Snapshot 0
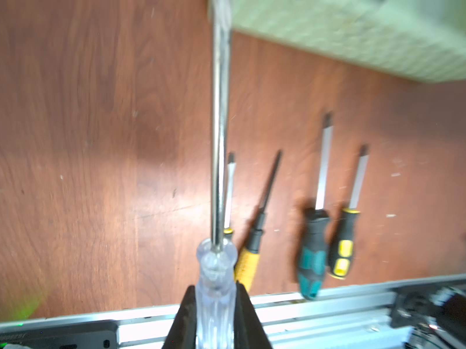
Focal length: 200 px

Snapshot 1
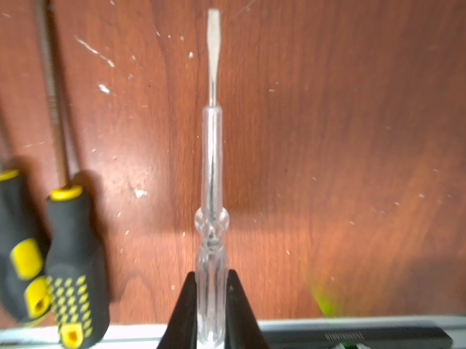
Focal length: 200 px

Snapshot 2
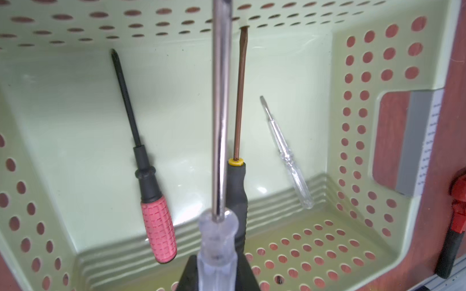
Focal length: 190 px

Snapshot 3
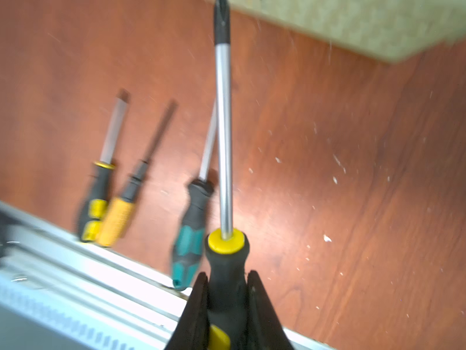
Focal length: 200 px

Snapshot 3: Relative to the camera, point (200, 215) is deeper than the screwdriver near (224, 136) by 12.6 centimetres.
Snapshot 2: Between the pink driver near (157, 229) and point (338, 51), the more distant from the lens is point (338, 51).
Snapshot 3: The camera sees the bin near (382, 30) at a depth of 13.1 centimetres.
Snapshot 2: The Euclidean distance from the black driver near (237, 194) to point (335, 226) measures 13.0 centimetres.
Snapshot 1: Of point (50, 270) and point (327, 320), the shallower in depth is point (50, 270).
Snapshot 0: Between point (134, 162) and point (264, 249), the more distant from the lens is point (264, 249).
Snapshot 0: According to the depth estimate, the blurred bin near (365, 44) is 16.6 centimetres from the camera.
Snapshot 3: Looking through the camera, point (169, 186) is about 21.4 centimetres away.
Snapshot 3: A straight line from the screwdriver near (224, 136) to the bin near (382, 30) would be 14.4 centimetres long.
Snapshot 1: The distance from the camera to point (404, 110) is 12.6 centimetres.
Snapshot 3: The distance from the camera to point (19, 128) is 22.4 centimetres.
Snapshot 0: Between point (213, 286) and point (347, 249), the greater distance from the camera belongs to point (347, 249).
